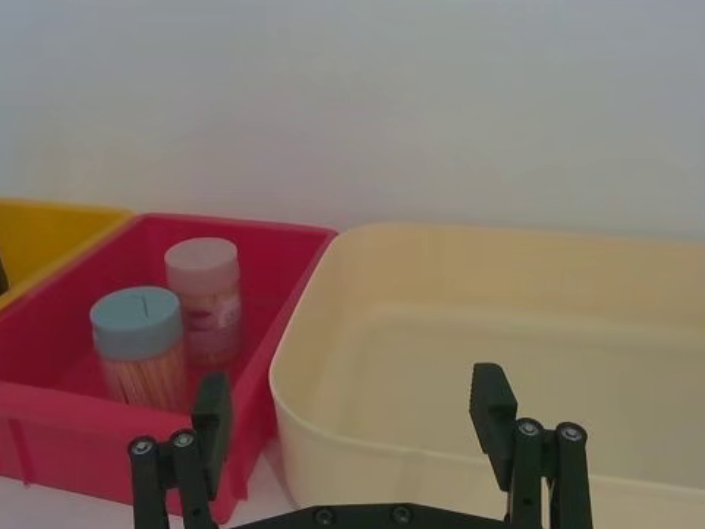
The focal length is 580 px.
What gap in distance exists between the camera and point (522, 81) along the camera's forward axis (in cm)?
47.1

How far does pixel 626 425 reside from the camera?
380 millimetres

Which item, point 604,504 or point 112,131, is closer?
point 604,504

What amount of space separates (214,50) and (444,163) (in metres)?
0.223

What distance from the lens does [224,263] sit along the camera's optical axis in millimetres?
383

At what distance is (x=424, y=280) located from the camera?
49.0cm

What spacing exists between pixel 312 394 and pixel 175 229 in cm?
19.7

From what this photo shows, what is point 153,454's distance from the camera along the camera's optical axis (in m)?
0.138

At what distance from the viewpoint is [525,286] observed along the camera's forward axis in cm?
48.2

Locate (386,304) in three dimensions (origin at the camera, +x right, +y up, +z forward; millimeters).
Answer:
(28, -33, 493)

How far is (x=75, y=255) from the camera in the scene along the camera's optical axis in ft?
1.363

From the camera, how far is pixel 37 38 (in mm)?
515

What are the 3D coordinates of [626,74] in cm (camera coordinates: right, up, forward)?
(21.4, 14.9, 45.8)

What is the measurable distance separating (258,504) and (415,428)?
0.112m

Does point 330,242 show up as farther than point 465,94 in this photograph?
No

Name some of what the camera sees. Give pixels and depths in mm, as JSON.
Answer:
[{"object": "cream tub", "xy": [513, 327], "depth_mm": 481}]

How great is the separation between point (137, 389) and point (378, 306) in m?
0.224

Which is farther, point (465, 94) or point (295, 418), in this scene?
point (465, 94)
